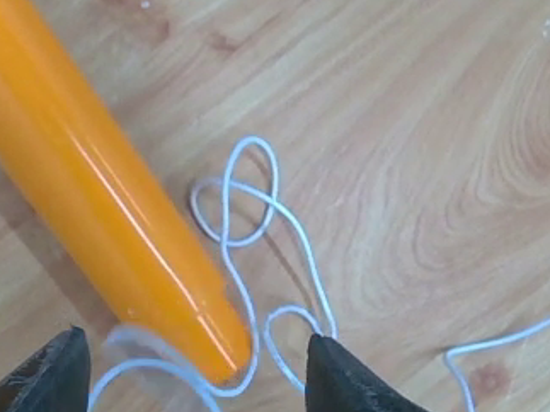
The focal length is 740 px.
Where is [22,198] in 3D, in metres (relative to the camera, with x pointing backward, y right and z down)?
(-0.214, -0.075, -0.002)

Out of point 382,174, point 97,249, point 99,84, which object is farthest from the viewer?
point 382,174

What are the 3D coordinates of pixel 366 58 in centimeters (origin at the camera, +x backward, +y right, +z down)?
(-24.8, 2.9, -4.7)

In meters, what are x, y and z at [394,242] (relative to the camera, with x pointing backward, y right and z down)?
(-0.246, 0.038, 0.012)

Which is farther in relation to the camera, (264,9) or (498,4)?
(498,4)

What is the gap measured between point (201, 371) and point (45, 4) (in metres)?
0.119

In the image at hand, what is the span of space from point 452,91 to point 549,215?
0.055 meters

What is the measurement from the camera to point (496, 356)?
0.834ft

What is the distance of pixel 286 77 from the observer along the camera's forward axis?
240 millimetres

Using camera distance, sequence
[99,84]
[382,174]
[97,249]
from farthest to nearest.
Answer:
[382,174], [99,84], [97,249]

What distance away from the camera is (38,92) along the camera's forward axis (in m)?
0.188

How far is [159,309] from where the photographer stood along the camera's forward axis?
0.642ft

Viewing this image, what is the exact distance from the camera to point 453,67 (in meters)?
0.257

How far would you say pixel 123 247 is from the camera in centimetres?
19.3

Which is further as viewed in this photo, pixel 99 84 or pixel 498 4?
pixel 498 4

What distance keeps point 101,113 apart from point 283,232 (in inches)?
2.79

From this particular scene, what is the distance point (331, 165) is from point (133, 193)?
2.87 inches

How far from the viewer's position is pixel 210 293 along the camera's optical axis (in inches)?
7.96

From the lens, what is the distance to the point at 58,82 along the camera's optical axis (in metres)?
0.191

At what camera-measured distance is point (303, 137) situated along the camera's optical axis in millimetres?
240

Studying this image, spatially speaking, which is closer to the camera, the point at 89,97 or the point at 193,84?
the point at 89,97

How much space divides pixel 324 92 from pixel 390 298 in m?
0.070
